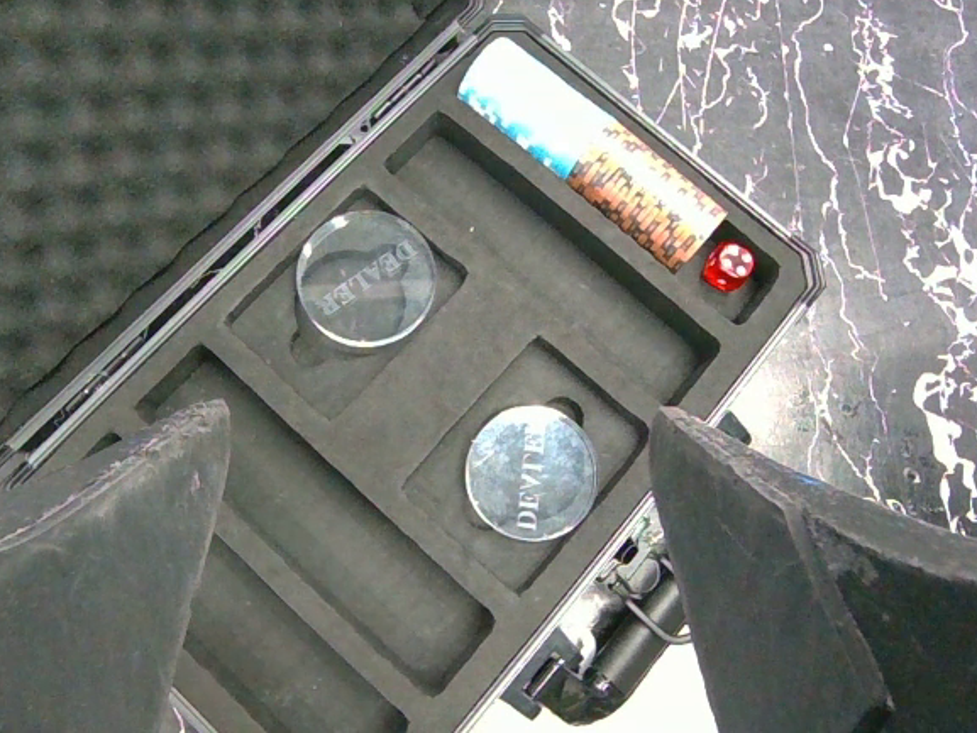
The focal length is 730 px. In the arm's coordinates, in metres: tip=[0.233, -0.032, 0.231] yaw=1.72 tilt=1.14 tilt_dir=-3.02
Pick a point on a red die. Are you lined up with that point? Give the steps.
Red die: at (732, 259)
Where the gripper would land if lowered vertically: (415, 476)
Error right in the image ≈ 0.149 m
Error up in the image ≈ 0.102 m
Image right, in the arm's axes = (cos(yaw), sin(yaw)) = (cos(1.72), sin(1.72)) = (-0.149, 0.989)
Image up, in the arm's axes = (-sin(yaw), cos(yaw)) = (-0.989, -0.149)
Move = error right · image right + error up · image up = 0.149 · (-0.149, 0.989) + 0.102 · (-0.989, -0.149) = (-0.123, 0.132) m
Goal = tip + move = (0.233, -0.032) + (-0.123, 0.132) = (0.110, 0.100) m
Distance to move = √((-0.123)² + 0.132²) = 0.180 m
Lined up (within 0.02 m)? 0.180 ≥ 0.02, so no
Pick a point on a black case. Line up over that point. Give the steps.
Black case: at (373, 610)
Where the gripper would land if lowered vertically: (415, 476)
Error right in the image ≈ -0.017 m
Error up in the image ≈ -0.055 m
Image right, in the arm's axes = (cos(yaw), sin(yaw)) = (cos(1.72), sin(1.72)) = (-0.149, 0.989)
Image up, in the arm's axes = (-sin(yaw), cos(yaw)) = (-0.989, -0.149)
Move = error right · image right + error up · image up = -0.017 · (-0.149, 0.989) + (-0.055) · (-0.989, -0.149) = (0.057, -0.009) m
Goal = tip + move = (0.233, -0.032) + (0.057, -0.009) = (0.290, -0.041) m
Distance to move = √(0.057² + (-0.009)²) = 0.058 m
Lined up already (within 0.02 m)? 0.058 ≥ 0.02, so no
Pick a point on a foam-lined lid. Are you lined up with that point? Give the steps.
Foam-lined lid: at (34, 88)
Where the gripper would land if lowered vertically: (415, 476)
Error right in the image ≈ -0.150 m
Error up in the image ≈ 0.143 m
Image right, in the arm's axes = (cos(yaw), sin(yaw)) = (cos(1.72), sin(1.72)) = (-0.149, 0.989)
Image up, in the arm's axes = (-sin(yaw), cos(yaw)) = (-0.989, -0.149)
Move = error right · image right + error up · image up = -0.150 · (-0.149, 0.989) + 0.143 · (-0.989, -0.149) = (-0.119, -0.170) m
Goal = tip + move = (0.233, -0.032) + (-0.119, -0.170) = (0.114, -0.202) m
Distance to move = √((-0.119)² + (-0.170)²) = 0.208 m
Lined up (within 0.02 m)? 0.208 ≥ 0.02, so no
